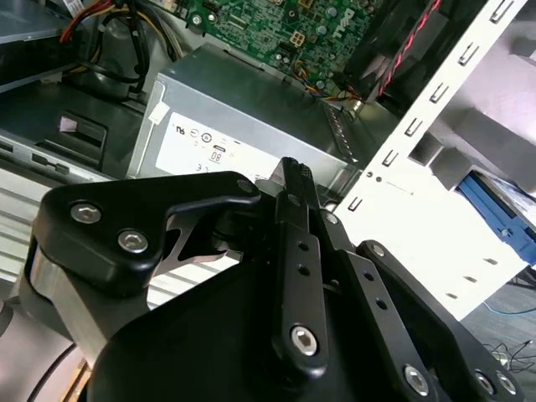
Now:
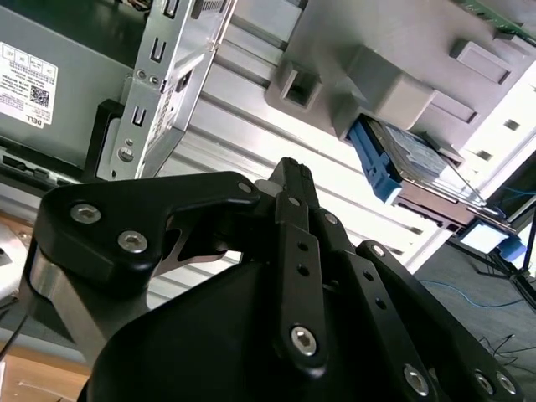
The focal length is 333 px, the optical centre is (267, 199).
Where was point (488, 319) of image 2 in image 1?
[507, 325]
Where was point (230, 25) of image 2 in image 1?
hidden
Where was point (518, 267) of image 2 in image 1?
out of view
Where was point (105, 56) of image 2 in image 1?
[328, 154]
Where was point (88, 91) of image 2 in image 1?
hidden
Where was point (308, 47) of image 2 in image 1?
hidden
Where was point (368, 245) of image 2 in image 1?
on the gripper
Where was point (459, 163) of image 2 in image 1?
out of view
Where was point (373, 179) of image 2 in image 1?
[512, 241]
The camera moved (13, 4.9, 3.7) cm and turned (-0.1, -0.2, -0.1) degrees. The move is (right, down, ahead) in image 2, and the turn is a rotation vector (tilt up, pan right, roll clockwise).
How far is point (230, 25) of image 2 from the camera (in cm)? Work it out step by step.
Same point in image 1: hidden, so can't triangulate
Estimated depth ~ 31.1 cm
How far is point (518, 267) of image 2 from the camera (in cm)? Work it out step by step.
Same point in image 1: out of view, so can't triangulate
Estimated depth ~ 111.4 cm
